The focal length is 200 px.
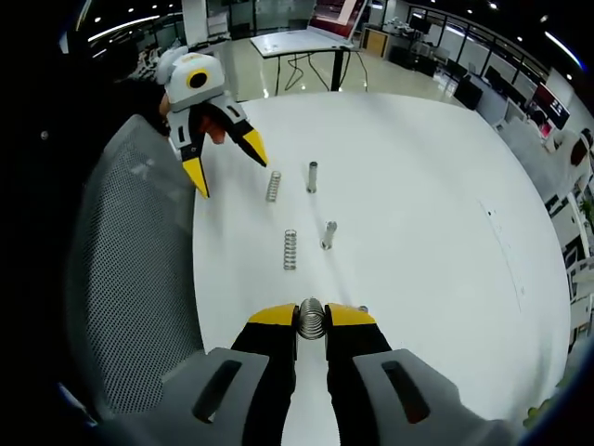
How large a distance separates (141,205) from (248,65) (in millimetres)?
3328

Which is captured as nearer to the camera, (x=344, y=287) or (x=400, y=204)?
(x=344, y=287)

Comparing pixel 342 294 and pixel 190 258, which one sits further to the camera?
pixel 190 258

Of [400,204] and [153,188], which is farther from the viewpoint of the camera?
[400,204]

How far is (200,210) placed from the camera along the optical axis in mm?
289

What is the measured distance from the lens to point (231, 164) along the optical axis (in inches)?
13.34

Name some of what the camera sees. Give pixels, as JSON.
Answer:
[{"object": "grey mesh chair", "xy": [130, 278]}]

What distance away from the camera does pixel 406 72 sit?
2.792 metres

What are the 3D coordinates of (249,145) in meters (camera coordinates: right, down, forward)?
(-0.067, -0.092, 0.221)

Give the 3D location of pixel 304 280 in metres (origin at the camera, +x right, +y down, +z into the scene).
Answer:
(0.001, 0.075, 0.242)

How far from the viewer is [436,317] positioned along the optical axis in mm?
211

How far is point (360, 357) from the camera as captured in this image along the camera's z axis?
56 millimetres

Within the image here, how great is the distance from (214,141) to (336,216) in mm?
212

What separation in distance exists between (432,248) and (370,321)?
25.0 centimetres

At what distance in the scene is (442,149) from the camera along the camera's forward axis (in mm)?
394

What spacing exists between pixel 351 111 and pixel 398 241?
35.2 cm

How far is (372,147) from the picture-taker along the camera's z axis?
0.371m

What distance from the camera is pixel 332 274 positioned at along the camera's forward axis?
0.808 feet
